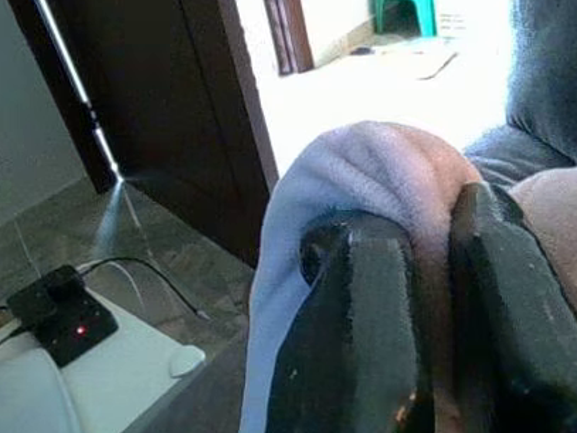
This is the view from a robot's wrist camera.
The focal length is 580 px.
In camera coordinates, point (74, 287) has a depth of 90.2 cm.
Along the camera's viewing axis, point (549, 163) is 58.9 cm out.
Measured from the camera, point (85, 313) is 86.6 cm away.
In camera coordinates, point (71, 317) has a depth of 86.3 cm.
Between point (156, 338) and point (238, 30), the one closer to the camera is point (156, 338).
